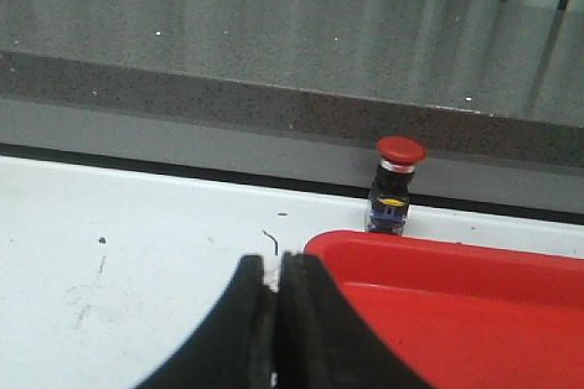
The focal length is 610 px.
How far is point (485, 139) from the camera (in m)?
0.525
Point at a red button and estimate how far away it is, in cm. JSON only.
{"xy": [401, 150], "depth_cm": 47.1}
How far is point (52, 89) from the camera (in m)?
0.516
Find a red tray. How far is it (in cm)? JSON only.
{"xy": [556, 348], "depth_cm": 39.5}
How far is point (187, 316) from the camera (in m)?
0.380
